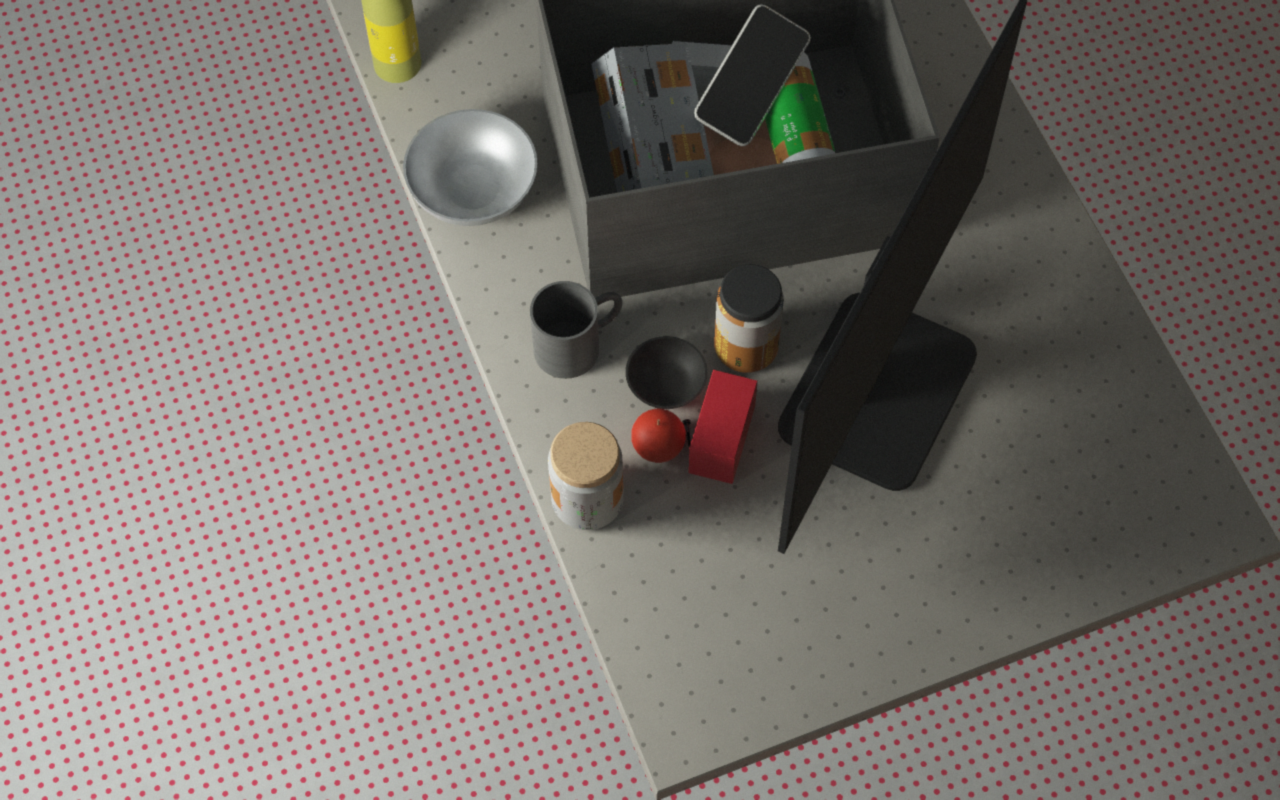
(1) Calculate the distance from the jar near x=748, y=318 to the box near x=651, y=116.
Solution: ~26 cm.
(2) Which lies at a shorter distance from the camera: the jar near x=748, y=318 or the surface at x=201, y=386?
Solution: The jar near x=748, y=318.
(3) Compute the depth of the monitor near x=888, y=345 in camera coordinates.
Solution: ~237 cm.
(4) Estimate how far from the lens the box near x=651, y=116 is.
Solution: ~244 cm.
